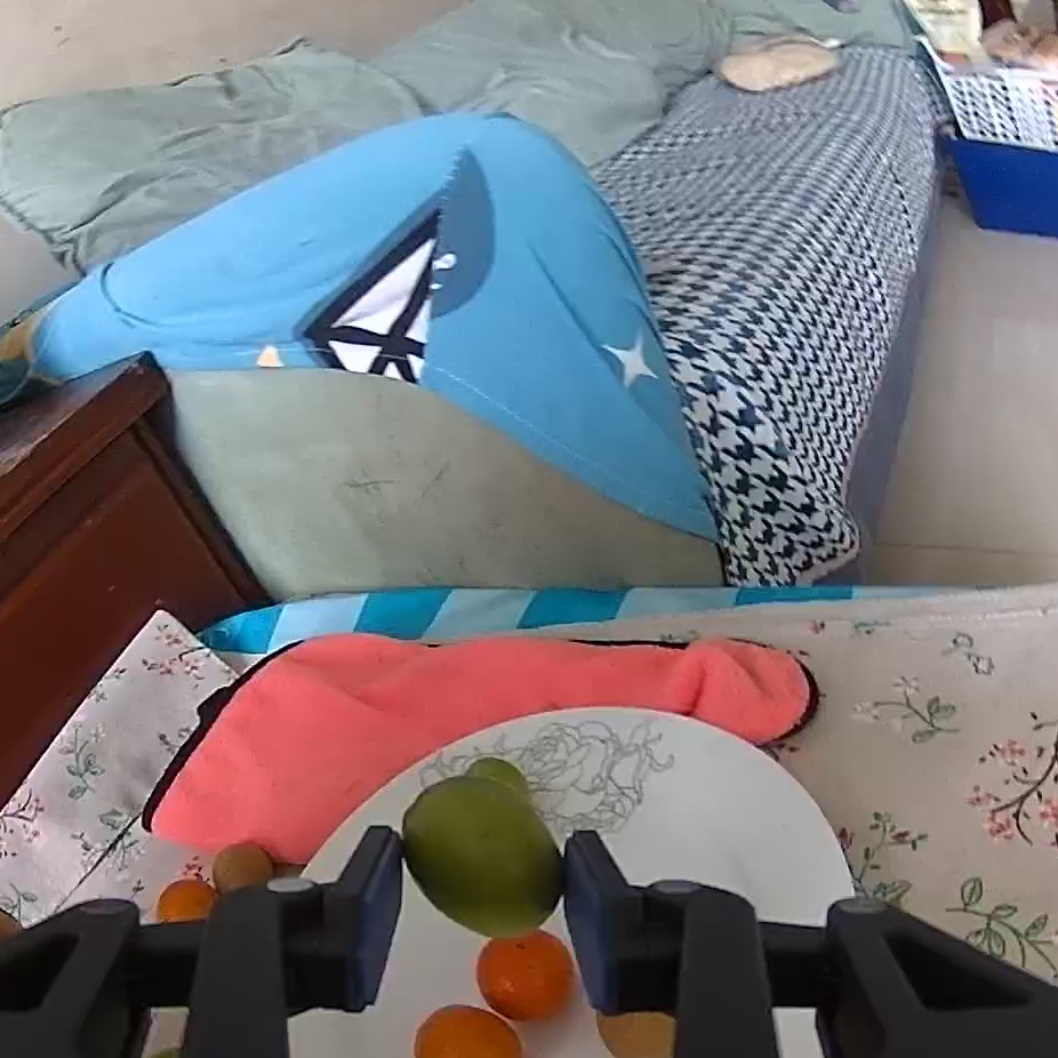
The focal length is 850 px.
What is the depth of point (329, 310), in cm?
38.1
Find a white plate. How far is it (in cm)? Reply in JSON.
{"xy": [682, 800], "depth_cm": 28.8}
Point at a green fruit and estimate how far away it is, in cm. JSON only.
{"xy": [479, 847], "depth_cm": 13.8}
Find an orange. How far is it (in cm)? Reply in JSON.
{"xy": [461, 1042], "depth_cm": 22.6}
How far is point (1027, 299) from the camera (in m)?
1.09
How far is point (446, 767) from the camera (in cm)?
33.9
